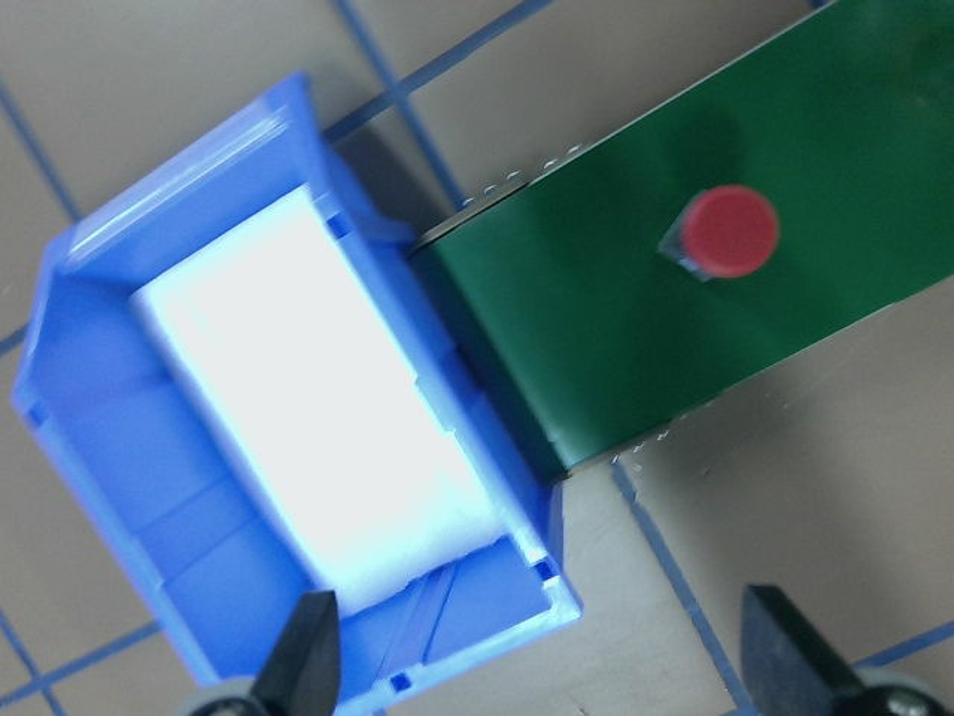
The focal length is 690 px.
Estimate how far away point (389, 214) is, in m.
0.454
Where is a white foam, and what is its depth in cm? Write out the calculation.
Position in the image: (276, 339)
Endpoints: (215, 240), (415, 576)
Apparent size = sqrt((415 - 215)^2 + (576 - 240)^2) = 391 px
Physical size: about 25.2 cm
Distance from the camera = focal length * physical size / apparent size = 690 * 25.2 / 391 = 44.5 cm
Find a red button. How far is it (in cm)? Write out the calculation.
Position in the image: (731, 224)
Endpoints: (681, 231), (778, 231)
Apparent size = 778 - 681 = 97 px
Physical size: about 3.9 cm
Distance from the camera = focal length * physical size / apparent size = 690 * 3.9 / 97 = 27.7 cm
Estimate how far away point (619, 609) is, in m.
0.473
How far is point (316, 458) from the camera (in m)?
0.448
